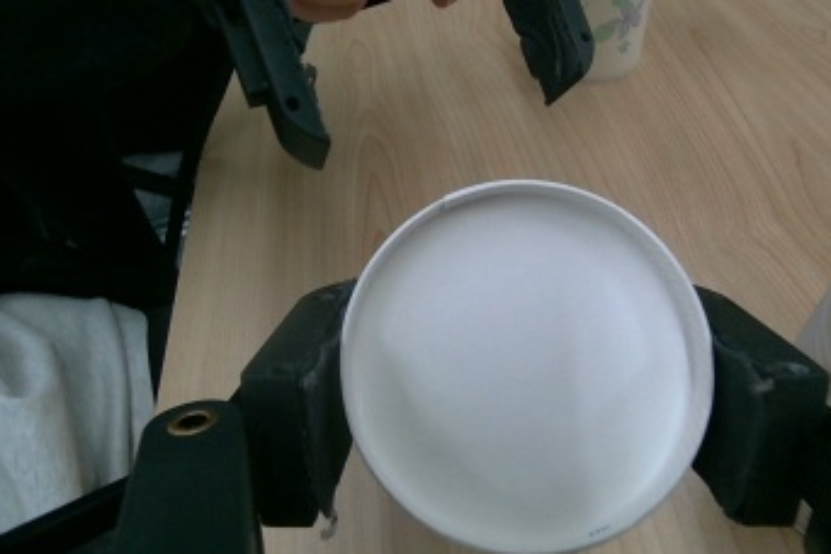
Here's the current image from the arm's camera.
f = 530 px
Looking at the picture, what's the actual width of the white plate at 528,360? Roughly is fine.
Answer: I'd say 5 centimeters.
Which is at a greater distance from the camera, the white plate at 528,360 or the flowered cup at 625,25?
Answer: The flowered cup, I'd say.
